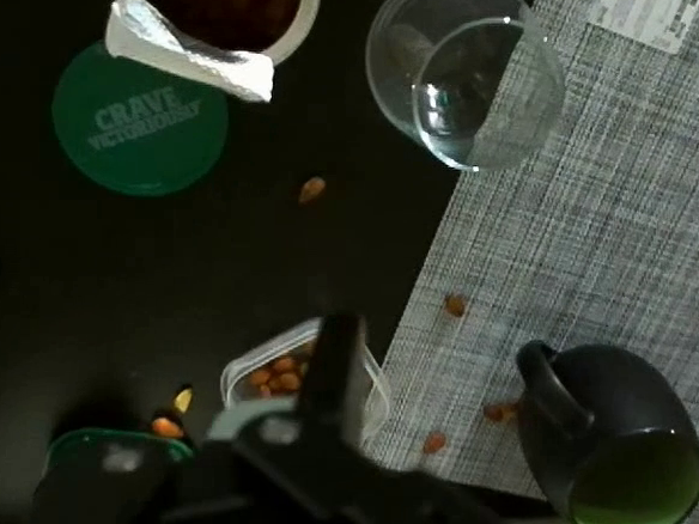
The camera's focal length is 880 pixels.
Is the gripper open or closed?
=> It looks open
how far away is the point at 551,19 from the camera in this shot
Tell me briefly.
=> Estimated at 478 mm.
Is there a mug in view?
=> Yes, there is a dark mug in view.
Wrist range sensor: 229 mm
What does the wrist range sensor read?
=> 229 mm
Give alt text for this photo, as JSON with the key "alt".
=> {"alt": "A dark table and grey woven mat seen from above, with scattered nuts, a clear cup, a dark mug and plastic containers"}
